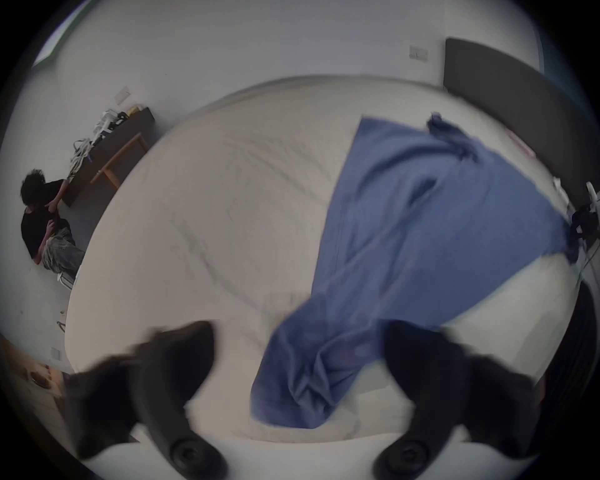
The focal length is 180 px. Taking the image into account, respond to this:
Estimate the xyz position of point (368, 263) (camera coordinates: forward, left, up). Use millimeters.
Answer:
(152, -61, -21)

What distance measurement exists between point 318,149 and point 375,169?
0.329ft

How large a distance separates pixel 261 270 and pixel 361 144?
256 mm

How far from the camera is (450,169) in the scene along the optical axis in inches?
8.04

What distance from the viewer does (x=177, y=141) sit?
507mm

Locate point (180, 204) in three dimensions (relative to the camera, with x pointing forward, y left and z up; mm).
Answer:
(256, 206, 63)

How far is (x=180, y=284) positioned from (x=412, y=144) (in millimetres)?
407

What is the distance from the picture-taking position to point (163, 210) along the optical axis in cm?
25.9

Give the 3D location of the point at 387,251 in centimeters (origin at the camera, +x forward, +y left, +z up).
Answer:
(15.5, -8.3, -1.0)

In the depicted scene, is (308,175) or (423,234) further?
(308,175)

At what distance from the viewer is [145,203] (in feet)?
0.967

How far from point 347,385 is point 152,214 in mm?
397

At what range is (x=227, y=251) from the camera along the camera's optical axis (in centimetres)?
18.8

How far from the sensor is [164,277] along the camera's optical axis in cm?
18.3

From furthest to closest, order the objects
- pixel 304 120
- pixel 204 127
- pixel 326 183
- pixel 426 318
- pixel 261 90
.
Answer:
pixel 261 90, pixel 204 127, pixel 304 120, pixel 326 183, pixel 426 318

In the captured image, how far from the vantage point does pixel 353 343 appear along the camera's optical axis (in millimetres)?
119

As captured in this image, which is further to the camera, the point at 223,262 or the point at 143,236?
the point at 143,236

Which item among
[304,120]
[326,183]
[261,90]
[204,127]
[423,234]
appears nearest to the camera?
[423,234]

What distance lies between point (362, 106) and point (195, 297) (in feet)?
1.837

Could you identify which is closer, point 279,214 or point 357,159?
point 279,214

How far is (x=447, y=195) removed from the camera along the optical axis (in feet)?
0.591

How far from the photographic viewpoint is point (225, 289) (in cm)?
16.4

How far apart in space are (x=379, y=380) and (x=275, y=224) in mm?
183
